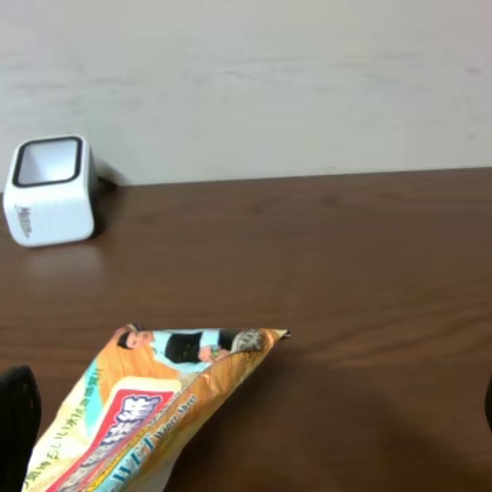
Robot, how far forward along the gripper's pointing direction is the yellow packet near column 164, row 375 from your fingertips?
Projected onto the approach axis, the distance from the fingertips to the yellow packet near column 164, row 375 comes to 12.6 centimeters.
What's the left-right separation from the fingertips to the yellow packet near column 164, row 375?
Measured left/right from the fingertips, the yellow packet near column 164, row 375 sits 5.3 centimeters to the left.
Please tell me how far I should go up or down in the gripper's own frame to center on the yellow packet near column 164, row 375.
In the tool frame, the vertical correction needed to align with the yellow packet near column 164, row 375 is 10.1 centimeters down.
